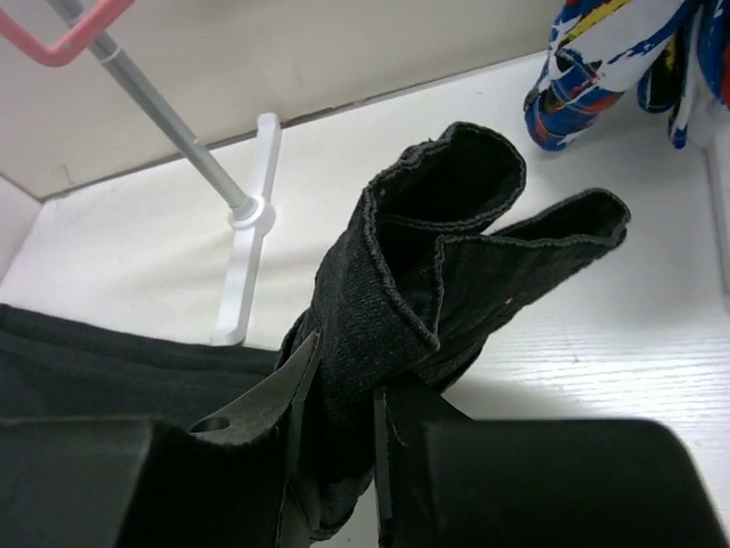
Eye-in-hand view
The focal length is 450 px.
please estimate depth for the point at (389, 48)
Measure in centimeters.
It's 60 cm away.
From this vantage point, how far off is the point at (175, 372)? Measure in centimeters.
Approximately 51 cm.
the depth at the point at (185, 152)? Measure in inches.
It's roughly 19 in from the lens.
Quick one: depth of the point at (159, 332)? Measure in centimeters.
The camera is 57 cm from the point at (159, 332).
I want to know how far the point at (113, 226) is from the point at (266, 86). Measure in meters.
That's roughly 0.35 m.
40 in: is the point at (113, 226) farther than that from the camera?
Nope.
